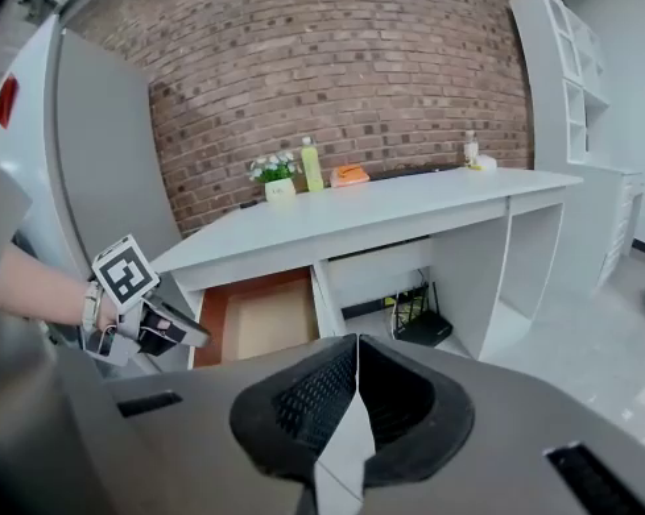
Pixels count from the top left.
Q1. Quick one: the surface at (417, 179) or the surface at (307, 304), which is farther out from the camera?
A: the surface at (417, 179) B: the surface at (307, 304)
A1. A

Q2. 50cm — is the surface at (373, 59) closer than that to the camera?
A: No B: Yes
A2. A

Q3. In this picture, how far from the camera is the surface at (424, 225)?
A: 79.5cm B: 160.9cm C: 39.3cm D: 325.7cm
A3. C

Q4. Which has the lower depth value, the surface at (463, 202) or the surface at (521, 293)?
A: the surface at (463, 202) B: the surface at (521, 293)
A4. A

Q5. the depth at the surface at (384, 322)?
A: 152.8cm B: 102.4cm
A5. B

